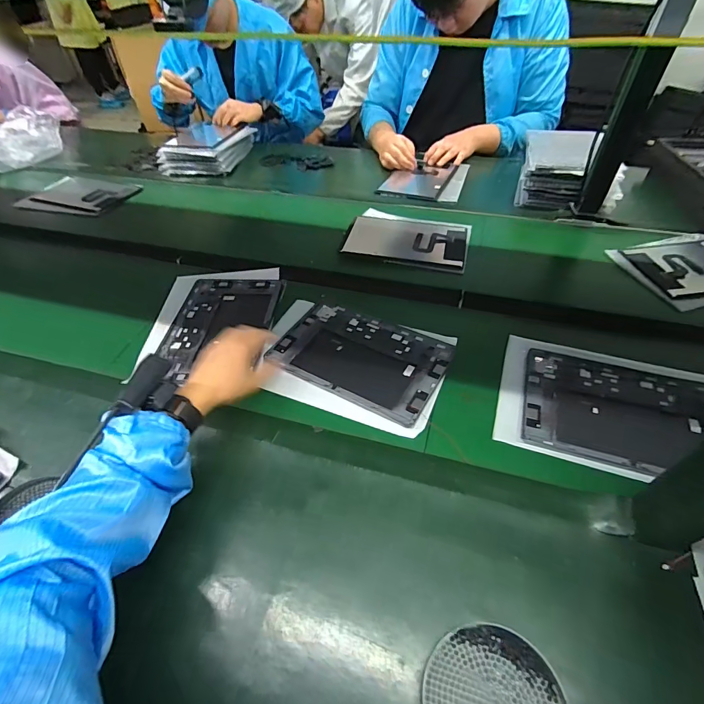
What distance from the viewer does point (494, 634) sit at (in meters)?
0.330

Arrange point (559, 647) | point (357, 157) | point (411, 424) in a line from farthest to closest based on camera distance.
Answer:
point (357, 157)
point (411, 424)
point (559, 647)

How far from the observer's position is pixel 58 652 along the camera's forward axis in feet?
0.701

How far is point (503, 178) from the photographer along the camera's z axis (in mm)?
1247

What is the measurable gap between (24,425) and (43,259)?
1.527 metres

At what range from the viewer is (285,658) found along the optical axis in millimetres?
332

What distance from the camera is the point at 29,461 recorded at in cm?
50.3

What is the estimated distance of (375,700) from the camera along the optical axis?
1.023ft

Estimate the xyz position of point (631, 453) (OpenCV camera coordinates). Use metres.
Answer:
(0.343, 0.126, 0.465)

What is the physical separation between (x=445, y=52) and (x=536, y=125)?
0.343m

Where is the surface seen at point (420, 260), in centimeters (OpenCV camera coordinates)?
(13.6, -17.8, 77.4)

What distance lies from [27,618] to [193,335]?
46.3cm

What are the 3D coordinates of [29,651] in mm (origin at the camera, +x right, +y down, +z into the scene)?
(-183, 170, 207)

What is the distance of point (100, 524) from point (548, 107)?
1.470 m

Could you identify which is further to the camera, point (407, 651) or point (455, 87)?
point (455, 87)

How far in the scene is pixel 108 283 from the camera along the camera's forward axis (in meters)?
1.917

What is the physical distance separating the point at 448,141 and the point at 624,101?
48.6 cm

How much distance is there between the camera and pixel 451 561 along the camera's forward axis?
15.20 inches

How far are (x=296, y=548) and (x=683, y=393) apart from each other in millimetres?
542

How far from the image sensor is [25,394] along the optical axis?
0.542 m

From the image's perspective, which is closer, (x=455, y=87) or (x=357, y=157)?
(x=455, y=87)

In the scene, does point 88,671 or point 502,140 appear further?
point 502,140

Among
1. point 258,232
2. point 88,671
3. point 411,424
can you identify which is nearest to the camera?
point 88,671
